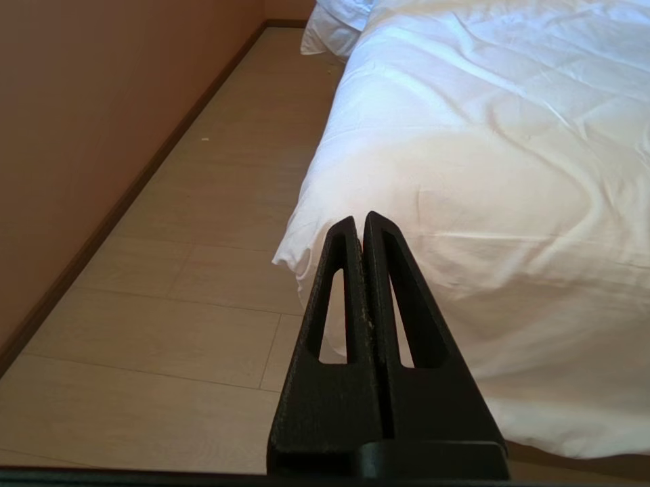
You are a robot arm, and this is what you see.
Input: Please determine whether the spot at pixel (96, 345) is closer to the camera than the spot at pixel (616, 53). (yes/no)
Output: no
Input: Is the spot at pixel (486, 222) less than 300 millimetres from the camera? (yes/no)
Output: no
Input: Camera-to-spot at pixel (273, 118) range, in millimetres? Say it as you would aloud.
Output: one thousand seven hundred thirty-seven millimetres
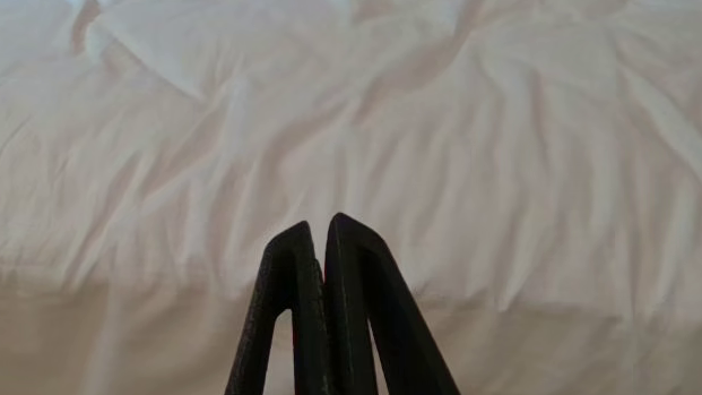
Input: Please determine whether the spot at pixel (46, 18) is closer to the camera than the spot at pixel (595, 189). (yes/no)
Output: no
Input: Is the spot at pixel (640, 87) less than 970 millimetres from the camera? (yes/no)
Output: yes
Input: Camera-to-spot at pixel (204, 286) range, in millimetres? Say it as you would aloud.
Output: four hundred twenty-one millimetres
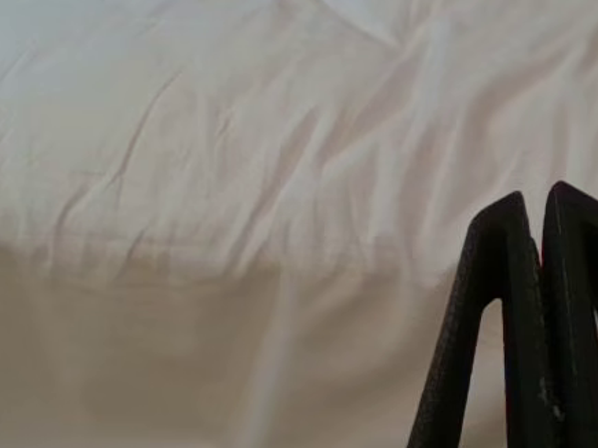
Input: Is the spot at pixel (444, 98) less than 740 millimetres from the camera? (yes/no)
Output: yes
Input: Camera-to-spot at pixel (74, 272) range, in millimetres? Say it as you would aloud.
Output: four hundred eighty-nine millimetres
